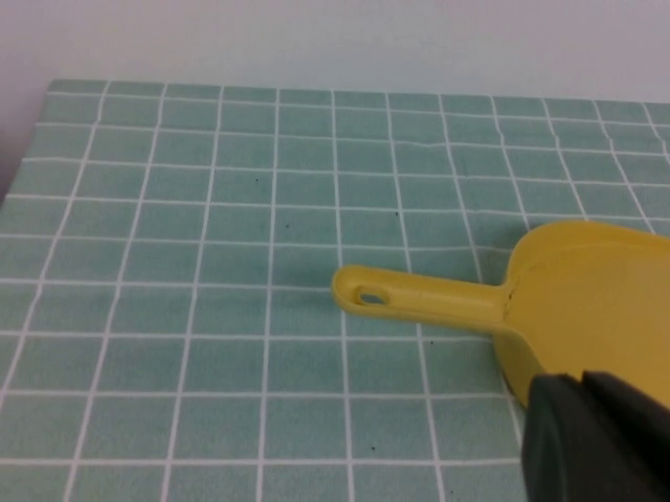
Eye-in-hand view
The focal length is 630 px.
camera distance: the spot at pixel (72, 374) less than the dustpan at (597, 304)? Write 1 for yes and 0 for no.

1

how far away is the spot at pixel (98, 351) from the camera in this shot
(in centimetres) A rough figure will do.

It's 41 cm away.

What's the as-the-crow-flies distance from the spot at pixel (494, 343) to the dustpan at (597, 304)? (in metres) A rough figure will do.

Around 0.10 m.

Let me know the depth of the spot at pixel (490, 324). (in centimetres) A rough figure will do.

I'd estimate 38 cm.

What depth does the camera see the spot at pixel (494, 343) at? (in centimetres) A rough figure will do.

About 42 cm from the camera.

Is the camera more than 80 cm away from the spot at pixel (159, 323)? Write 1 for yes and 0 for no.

0

